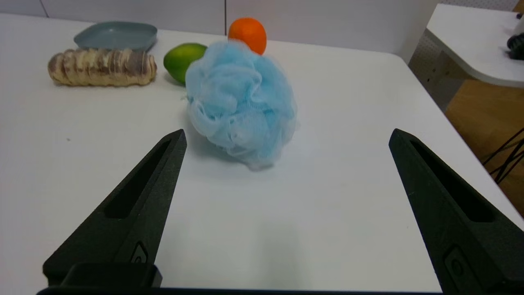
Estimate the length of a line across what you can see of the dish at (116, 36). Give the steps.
Physical span ≈ 14.0 cm
Edges: (78, 33), (156, 37)
Apparent span = √((156 - 78)² + (37 - 33)²) = 78 px
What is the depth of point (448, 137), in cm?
40.1
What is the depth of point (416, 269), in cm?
24.8
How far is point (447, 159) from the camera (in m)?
0.364
